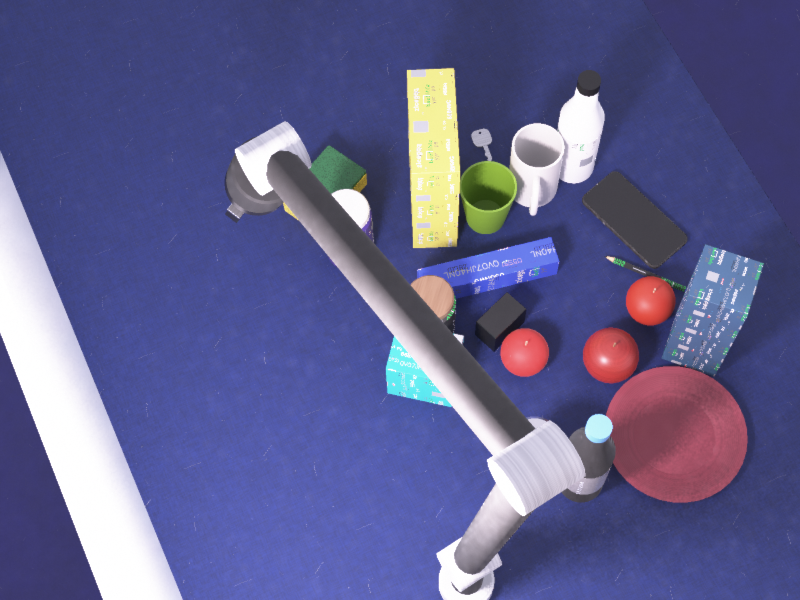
the phone seen at (634, 219)–the plate seen at (677, 434) distance: 32 cm.
viewer distance to the phone seen at (634, 219): 202 cm.
true distance the bottle seen at (581, 129) to the surface at (490, 326): 29 cm.
camera depth of the surface at (516, 538): 186 cm.
the bottle seen at (581, 129) observed depth: 192 cm.
distance from the surface at (437, 417) to the box seen at (497, 268): 22 cm.
depth to the plate seen at (677, 434): 191 cm.
camera range to the surface at (521, 204): 204 cm.
